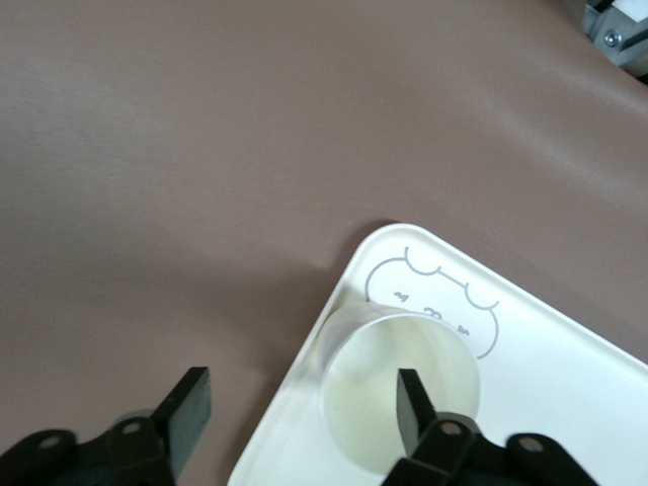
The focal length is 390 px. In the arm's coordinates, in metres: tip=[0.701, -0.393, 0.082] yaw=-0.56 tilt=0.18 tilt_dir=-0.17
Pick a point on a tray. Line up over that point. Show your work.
Tray: pixel (557, 382)
Spot straight below the gripper: (288, 343)
Error right in the picture: about 0.187 m
Error up in the picture: about -0.039 m
Picture right, in the arm's axes = (cos(yaw), sin(yaw)) = (cos(-0.56), sin(-0.56)) = (0.847, -0.531)
Picture up, in the arm's axes = (-sin(yaw), cos(yaw)) = (0.531, 0.847)
Move = error right * picture right + error up * picture up = 0.187 * (0.847, -0.531) + (-0.039) * (0.531, 0.847) = (0.138, -0.132) m
New position = tip + move = (0.701, -0.393) + (0.138, -0.132) = (0.839, -0.525) m
Length of the move = sqrt(0.138^2 + (-0.132)^2) = 0.191 m
Already lined up (within 0.02 m)? 0.191 >= 0.02, so no
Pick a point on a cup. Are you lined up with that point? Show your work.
Cup: pixel (370, 339)
Spot straight below the gripper: (288, 343)
Error right in the picture: about 0.050 m
Error up in the picture: about 0.003 m
Picture right, in the arm's axes = (cos(yaw), sin(yaw)) = (cos(-0.56), sin(-0.56)) = (0.847, -0.531)
Picture up, in the arm's axes = (-sin(yaw), cos(yaw)) = (0.531, 0.847)
Move = error right * picture right + error up * picture up = 0.050 * (0.847, -0.531) + 0.003 * (0.531, 0.847) = (0.044, -0.024) m
New position = tip + move = (0.701, -0.393) + (0.044, -0.024) = (0.745, -0.417) m
Length of the move = sqrt(0.044^2 + (-0.024)^2) = 0.050 m
Lined up (within 0.02 m)? 0.050 >= 0.02, so no
